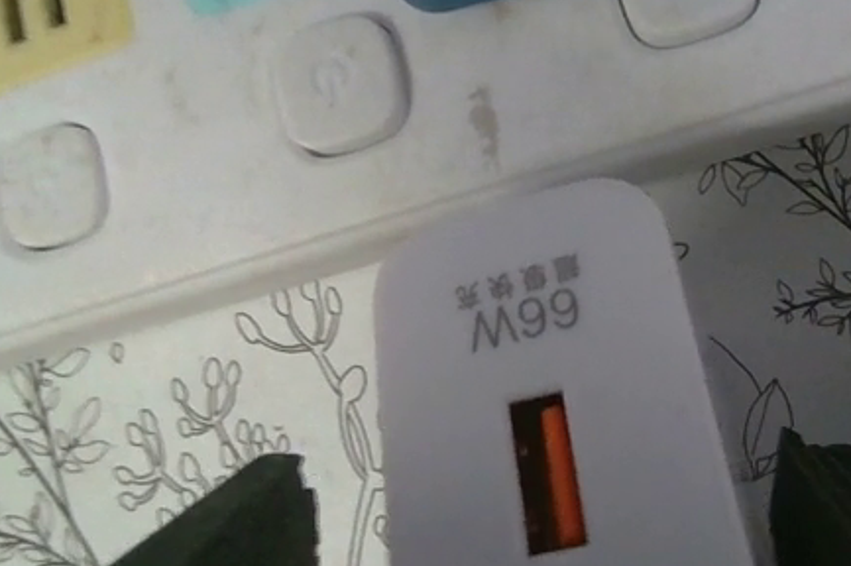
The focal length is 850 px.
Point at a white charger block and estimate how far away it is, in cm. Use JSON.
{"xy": [572, 555], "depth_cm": 5.4}
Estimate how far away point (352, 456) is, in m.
0.128
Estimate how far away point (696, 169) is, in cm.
12.0
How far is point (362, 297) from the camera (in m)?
0.129
